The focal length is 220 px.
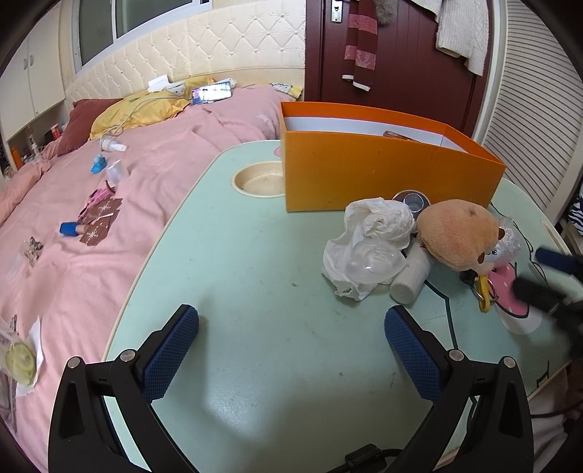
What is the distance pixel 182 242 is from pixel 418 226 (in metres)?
0.165

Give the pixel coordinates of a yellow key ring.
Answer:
(482, 291)

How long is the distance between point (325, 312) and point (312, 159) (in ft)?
0.327

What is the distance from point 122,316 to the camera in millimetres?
111

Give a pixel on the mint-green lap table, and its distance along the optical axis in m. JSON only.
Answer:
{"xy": [254, 276], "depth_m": 0.137}

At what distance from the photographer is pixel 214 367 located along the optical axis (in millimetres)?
96

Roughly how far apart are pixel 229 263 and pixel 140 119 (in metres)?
0.842

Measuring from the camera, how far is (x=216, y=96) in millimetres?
691

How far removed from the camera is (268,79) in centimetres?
75.9

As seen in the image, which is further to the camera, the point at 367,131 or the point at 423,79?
the point at 423,79

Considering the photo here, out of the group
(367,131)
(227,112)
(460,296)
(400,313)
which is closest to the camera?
(400,313)

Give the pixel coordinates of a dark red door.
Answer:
(400, 54)

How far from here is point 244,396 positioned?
3.39 inches

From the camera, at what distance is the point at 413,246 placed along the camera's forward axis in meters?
0.134

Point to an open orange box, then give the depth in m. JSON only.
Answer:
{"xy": [383, 174], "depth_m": 0.156}

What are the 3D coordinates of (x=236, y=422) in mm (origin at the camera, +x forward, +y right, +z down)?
(76, -24, 82)

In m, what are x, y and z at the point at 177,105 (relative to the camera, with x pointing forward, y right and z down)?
(0.621, -0.402, -0.498)

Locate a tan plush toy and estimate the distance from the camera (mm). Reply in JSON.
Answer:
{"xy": [459, 233], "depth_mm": 96}

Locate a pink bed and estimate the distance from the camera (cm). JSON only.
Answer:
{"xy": [152, 176], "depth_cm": 33.6}

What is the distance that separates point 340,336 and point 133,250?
248 millimetres

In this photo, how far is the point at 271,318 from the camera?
117mm

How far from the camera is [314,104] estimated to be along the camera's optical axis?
0.739 ft

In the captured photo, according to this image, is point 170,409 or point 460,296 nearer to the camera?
point 170,409
